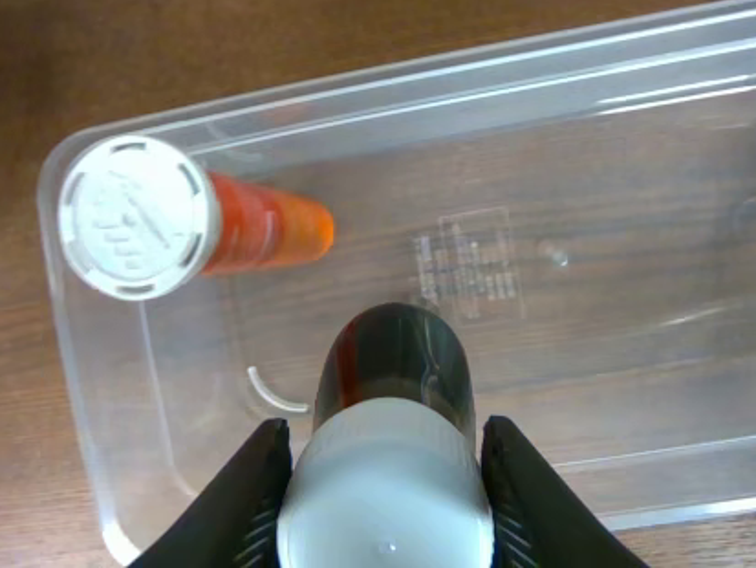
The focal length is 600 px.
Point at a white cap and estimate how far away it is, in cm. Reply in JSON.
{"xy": [138, 202], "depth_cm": 12.3}
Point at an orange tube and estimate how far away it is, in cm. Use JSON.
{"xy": [275, 222], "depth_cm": 17.3}
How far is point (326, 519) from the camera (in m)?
0.076
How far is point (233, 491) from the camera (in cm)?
6.9
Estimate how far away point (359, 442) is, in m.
0.080
